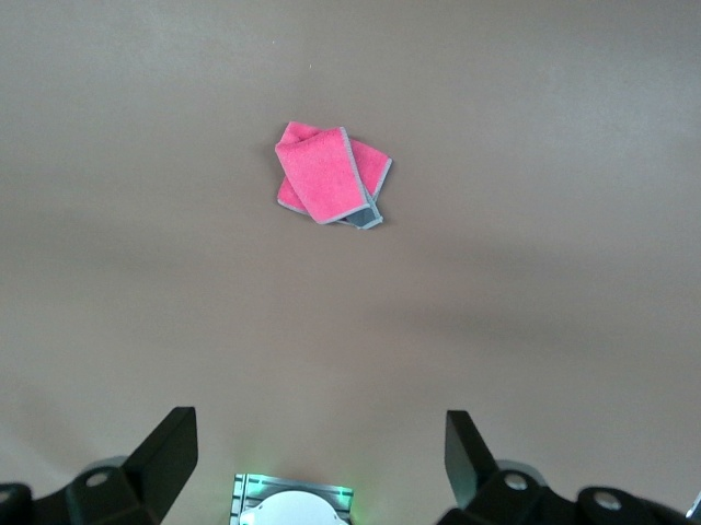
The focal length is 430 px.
The z-distance from the camera to the surface at (48, 412) is 645 millimeters.
The distance from the camera to the surface at (487, 433) is 659 millimeters.
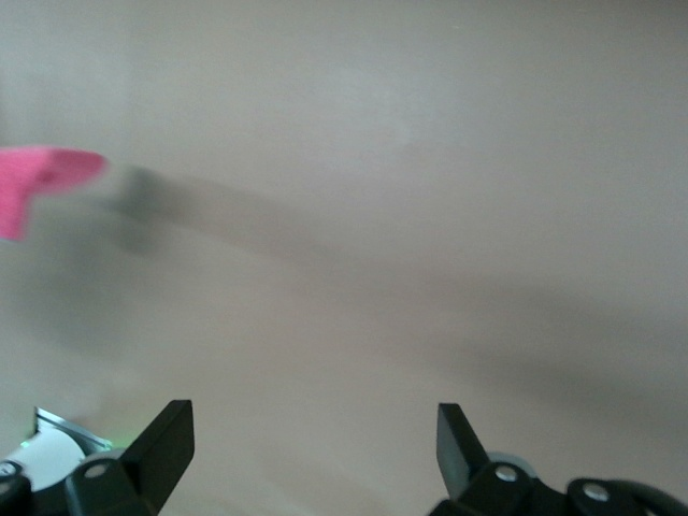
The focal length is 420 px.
The z-distance from the camera to the surface at (590, 296) is 489 millimeters.
The distance from the camera to the surface at (284, 407) is 651 millimeters.
